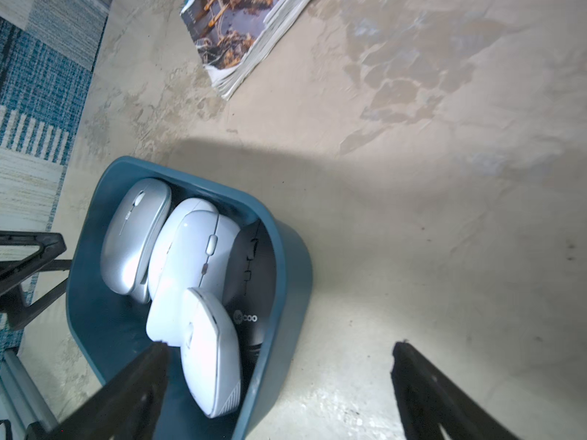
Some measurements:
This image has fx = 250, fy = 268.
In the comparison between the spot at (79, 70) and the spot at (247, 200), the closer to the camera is the spot at (247, 200).
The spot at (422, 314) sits 15 centimeters from the camera.
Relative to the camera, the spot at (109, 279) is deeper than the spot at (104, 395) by 16 centimeters.
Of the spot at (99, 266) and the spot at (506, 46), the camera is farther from the spot at (99, 266).
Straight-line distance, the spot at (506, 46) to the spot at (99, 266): 38 centimeters.
